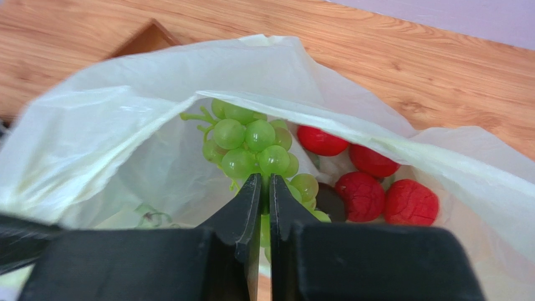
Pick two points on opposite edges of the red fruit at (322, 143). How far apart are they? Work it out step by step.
Actual size: about 6.5 cm
Edge pixels: (296, 132), (341, 151)
Apparent size = sqrt((341 - 296)^2 + (151 - 132)^2) = 49 px
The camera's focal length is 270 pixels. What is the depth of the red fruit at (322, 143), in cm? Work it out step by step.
Depth = focal length * actual size / apparent size = 270 * 6.5 / 49 = 35.8 cm
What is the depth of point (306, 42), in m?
0.449
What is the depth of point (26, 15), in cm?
47.5
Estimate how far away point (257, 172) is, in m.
0.154
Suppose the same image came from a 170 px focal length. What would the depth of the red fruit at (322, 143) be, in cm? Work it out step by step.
Depth = focal length * actual size / apparent size = 170 * 6.5 / 49 = 22.6 cm
